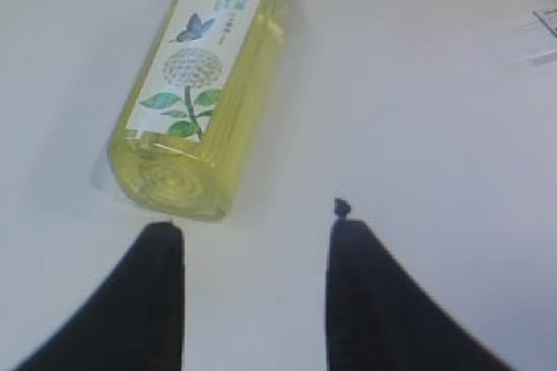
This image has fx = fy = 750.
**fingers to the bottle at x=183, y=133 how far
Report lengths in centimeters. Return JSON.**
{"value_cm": 22.6}

